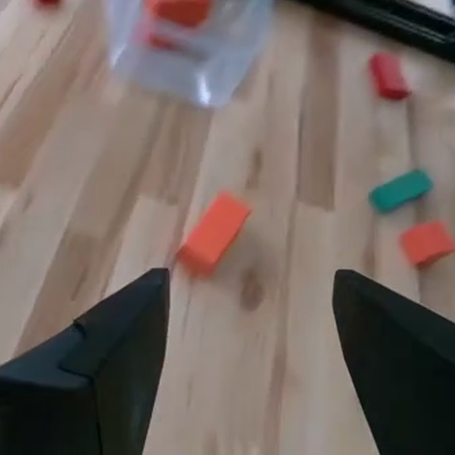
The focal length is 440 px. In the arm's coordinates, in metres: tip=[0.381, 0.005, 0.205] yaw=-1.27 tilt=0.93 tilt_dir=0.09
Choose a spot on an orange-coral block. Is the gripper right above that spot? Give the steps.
Orange-coral block: at (215, 232)
Spot straight below the gripper: (150, 413)
Gap right in the image ≈ 0.036 m
Gap up in the image ≈ 0.124 m
Image right, in the arm's axes = (cos(yaw), sin(yaw)) = (cos(-1.27), sin(-1.27)) = (0.296, -0.955)
Image up, in the arm's axes = (-sin(yaw), cos(yaw)) = (0.955, 0.296)
Move = gap right × image right + gap up × image up = 0.036 × (0.296, -0.955) + 0.124 × (0.955, 0.296) = (0.129, 0.002) m
Target = tip + move = (0.381, 0.005) + (0.129, 0.002) = (0.510, 0.007) m
Distance to move = √(0.129² + 0.002²) = 0.129 m
Lined up (within 0.02 m)? 0.129 ≥ 0.02, so no
